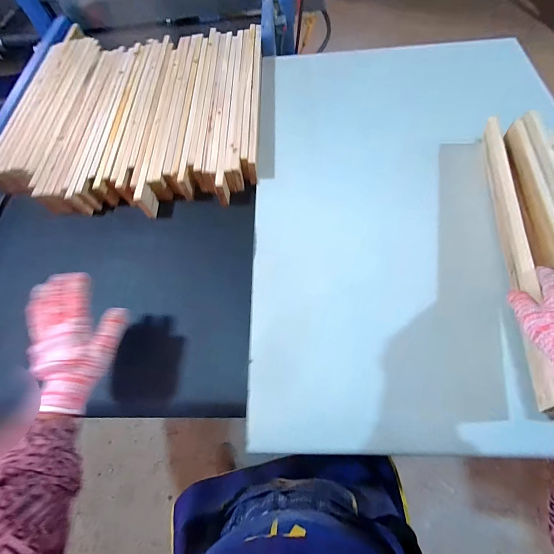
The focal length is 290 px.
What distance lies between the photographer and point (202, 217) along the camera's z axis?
0.598 metres

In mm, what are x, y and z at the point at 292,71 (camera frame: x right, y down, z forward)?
(39, -506, 714)

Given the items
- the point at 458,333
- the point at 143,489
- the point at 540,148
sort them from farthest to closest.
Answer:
the point at 143,489, the point at 540,148, the point at 458,333

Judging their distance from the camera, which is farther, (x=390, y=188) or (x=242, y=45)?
(x=242, y=45)

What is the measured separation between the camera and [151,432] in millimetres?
1226

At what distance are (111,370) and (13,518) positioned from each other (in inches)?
8.10

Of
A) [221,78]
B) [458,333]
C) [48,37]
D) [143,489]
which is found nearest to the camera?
[458,333]

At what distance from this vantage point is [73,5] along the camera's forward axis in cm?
88.5

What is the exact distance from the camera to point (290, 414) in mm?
433

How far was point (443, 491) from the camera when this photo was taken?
1068mm

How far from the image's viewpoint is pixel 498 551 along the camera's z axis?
956mm

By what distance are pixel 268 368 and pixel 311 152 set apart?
490 millimetres

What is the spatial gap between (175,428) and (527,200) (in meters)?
1.353

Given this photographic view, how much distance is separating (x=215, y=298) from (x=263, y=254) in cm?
12.0

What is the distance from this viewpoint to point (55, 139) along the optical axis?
0.646 metres

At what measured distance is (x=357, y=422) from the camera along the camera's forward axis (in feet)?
1.357

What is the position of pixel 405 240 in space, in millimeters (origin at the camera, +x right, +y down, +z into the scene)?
(237, -68, 537)

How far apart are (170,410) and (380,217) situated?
1.683ft

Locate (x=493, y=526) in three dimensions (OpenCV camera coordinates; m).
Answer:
(0.758, 0.873, 1.016)

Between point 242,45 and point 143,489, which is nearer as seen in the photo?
point 242,45

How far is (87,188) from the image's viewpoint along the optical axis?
581mm

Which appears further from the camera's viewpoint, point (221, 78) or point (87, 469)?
point (87, 469)

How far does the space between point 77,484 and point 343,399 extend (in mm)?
360
